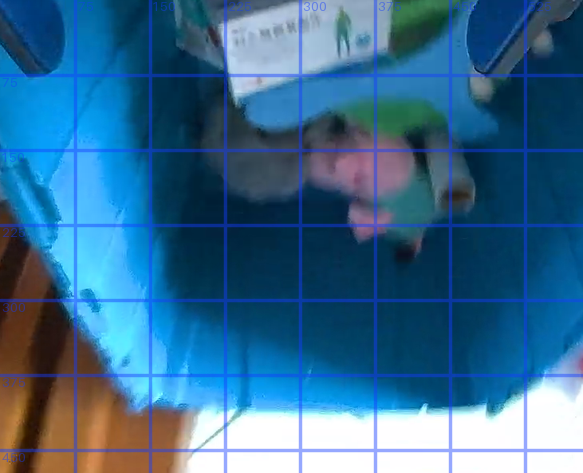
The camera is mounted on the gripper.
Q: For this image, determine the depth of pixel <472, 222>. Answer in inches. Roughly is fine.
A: 19 inches or so.
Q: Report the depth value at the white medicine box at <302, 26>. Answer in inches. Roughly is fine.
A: Estimated at 10 inches.
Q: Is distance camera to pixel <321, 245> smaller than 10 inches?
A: No.
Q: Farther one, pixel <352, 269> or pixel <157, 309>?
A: Pixel <352, 269> is the more distant one.
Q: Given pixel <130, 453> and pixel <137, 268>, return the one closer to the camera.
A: Pixel <137, 268>, it seems.
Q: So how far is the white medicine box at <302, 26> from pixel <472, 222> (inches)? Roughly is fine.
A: Roughly 11 inches.
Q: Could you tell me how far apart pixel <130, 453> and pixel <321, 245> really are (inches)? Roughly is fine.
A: About 14 inches, straight-line.
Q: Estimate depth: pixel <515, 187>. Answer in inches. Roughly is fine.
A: It's about 15 inches away.
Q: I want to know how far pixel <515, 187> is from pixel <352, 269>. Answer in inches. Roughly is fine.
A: Somewhere around 8 inches.
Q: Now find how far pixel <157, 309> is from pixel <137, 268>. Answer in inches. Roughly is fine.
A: roughly 3 inches
